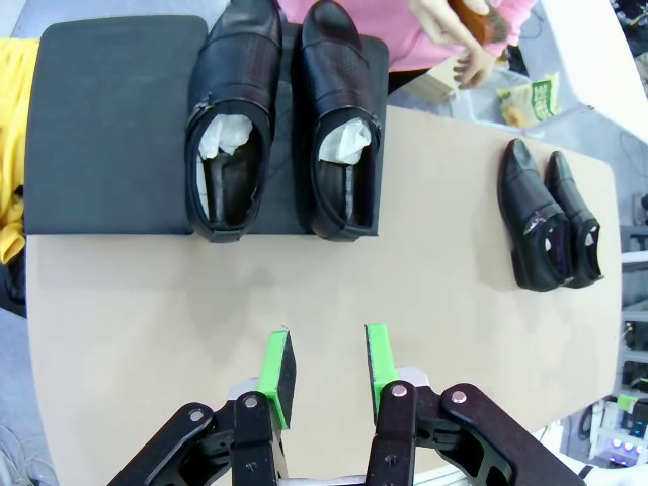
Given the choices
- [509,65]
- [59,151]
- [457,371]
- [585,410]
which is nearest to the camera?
[59,151]

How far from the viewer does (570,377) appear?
2.112ft

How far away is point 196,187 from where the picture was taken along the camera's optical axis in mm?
309

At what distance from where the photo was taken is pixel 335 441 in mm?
483

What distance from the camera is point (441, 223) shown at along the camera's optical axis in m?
0.556

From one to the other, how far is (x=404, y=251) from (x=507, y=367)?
0.990ft

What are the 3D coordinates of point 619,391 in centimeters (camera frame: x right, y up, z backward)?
(198.8, -96.5, -178.9)

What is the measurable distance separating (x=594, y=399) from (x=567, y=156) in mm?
587

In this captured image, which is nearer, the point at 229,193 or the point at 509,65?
the point at 229,193

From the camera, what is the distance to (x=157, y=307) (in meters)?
0.426

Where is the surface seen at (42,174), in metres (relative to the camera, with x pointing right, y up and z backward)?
(-0.321, 0.084, -0.321)

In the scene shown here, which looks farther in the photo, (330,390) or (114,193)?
(330,390)

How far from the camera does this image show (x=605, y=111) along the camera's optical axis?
75.4 cm

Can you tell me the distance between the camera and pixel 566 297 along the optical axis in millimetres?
643

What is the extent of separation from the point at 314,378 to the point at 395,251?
0.699 ft

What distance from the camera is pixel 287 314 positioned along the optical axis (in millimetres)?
475

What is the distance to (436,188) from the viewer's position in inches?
21.93

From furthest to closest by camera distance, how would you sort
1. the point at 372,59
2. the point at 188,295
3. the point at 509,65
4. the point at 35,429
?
1. the point at 509,65
2. the point at 35,429
3. the point at 188,295
4. the point at 372,59

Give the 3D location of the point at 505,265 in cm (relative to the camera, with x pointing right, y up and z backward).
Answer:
(31.4, -2.9, -59.2)

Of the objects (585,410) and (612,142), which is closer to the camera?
(585,410)

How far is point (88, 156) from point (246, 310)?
0.886ft

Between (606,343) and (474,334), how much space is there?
1.542 ft

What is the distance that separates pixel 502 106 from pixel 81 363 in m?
2.090
